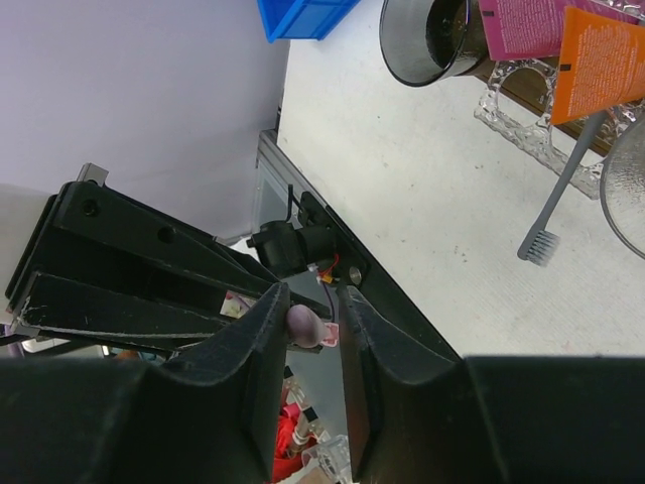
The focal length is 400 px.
Operator: Give me the range from the camera to the point at (x=274, y=162).
Robot: 798 mm
Operator: Depth-wise, the point at (x=249, y=191) or the point at (x=626, y=256): which comes first?
Robot: The point at (x=626, y=256)
Operator: Who is nearer to the camera, the point at (x=483, y=255) or the point at (x=377, y=452)?
Robot: The point at (x=377, y=452)
Operator: What's the z-distance of the point at (x=356, y=262) from the camera?
Robot: 632 mm
Operator: Judging from the image, how far is the point at (x=626, y=256) from the point at (x=249, y=191)?
Robot: 737 mm
Operator: What's the depth of the point at (x=253, y=219) in this frame?
Robot: 971 mm
Operator: Now find how far the point at (x=253, y=219) is from the point at (x=483, y=255).
Robot: 640 mm
Operator: how far away is the point at (x=377, y=452) from the point at (x=356, y=262)
Robot: 569 mm
